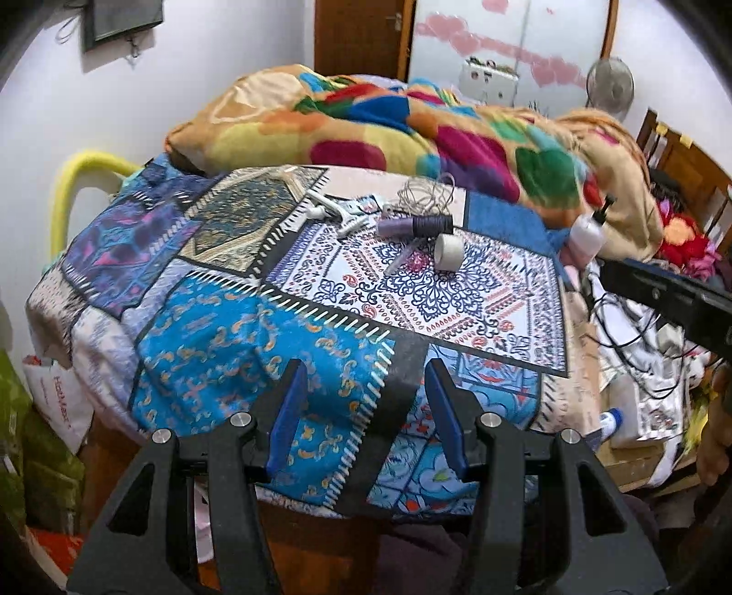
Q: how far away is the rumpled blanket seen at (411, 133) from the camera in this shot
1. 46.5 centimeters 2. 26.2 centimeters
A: 1
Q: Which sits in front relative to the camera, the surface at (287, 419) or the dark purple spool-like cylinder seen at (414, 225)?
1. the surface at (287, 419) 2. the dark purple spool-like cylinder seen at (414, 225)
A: 1
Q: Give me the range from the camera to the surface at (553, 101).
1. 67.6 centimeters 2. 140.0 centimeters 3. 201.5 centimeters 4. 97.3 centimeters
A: 2
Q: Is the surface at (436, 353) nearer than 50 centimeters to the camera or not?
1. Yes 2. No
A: 1
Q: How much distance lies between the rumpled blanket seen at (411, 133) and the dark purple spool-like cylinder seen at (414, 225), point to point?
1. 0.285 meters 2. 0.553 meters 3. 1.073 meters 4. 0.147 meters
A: 1
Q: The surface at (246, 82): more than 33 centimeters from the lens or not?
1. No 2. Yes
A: 2
